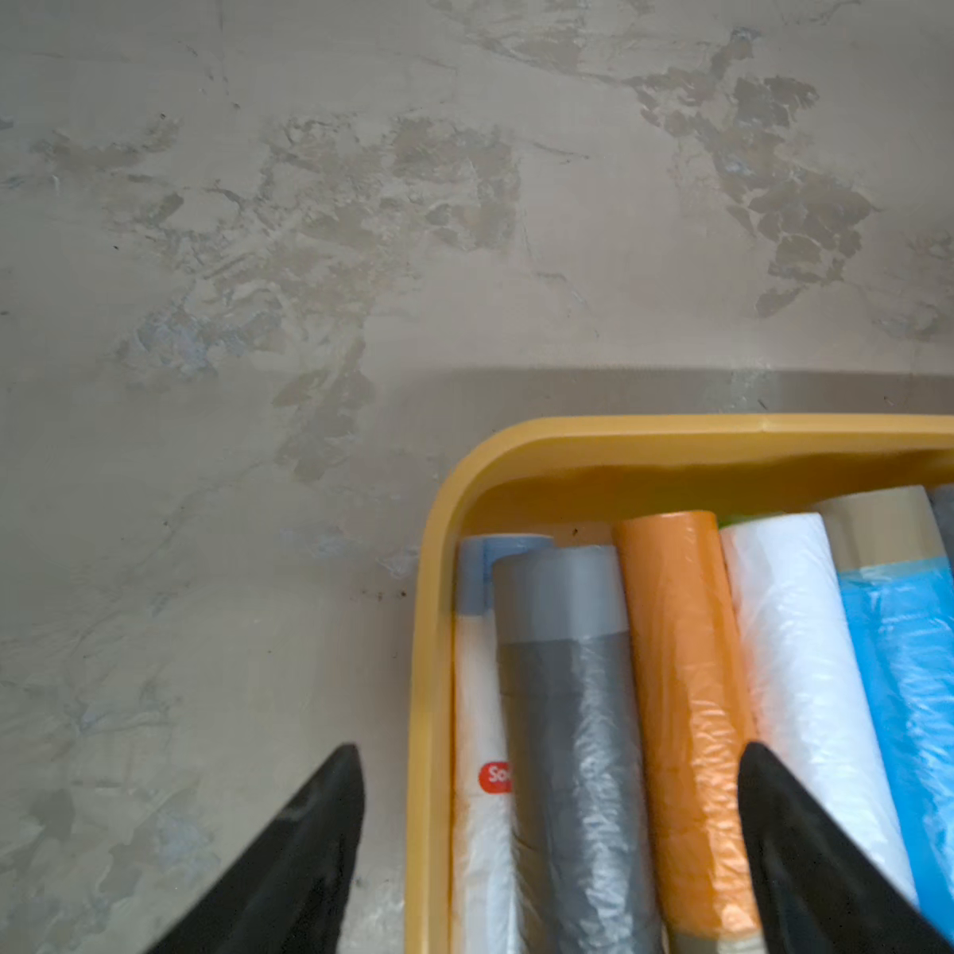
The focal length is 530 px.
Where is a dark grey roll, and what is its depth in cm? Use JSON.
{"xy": [575, 743], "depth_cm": 17.2}
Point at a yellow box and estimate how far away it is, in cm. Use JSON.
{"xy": [765, 429], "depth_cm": 21.2}
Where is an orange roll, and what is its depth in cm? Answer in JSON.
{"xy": [683, 703], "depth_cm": 17.9}
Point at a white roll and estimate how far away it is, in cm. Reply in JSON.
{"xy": [476, 703], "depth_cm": 20.3}
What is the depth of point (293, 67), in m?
0.311
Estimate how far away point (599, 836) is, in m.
0.167
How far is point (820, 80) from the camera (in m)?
0.361
